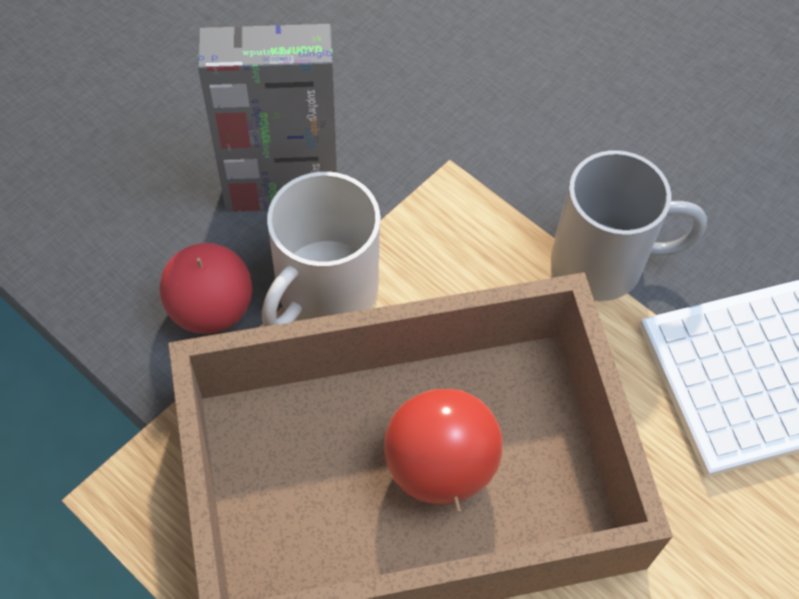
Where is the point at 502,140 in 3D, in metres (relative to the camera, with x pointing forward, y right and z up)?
(0.961, 0.089, 0.137)

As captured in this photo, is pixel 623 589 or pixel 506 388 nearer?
pixel 623 589

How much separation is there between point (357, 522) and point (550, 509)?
0.14m

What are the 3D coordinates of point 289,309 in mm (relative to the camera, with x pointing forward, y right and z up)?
(842, -83, -8)

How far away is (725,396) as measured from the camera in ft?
2.71

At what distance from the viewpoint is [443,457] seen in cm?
73.2

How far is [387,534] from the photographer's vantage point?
0.78 m

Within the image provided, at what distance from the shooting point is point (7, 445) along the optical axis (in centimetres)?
180.4

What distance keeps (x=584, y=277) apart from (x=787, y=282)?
20.1 centimetres

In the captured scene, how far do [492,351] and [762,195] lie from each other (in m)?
0.28

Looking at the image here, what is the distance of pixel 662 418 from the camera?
835mm

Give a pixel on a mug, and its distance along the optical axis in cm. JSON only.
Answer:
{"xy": [323, 234], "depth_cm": 89.0}

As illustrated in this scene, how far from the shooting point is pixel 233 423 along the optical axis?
82.1cm

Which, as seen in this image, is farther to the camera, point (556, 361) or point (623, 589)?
point (556, 361)

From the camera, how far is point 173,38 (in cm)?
100.8

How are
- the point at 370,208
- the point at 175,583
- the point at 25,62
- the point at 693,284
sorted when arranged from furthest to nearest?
the point at 25,62 > the point at 693,284 > the point at 370,208 > the point at 175,583

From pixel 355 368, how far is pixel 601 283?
0.659 feet

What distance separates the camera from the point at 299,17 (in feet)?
3.36
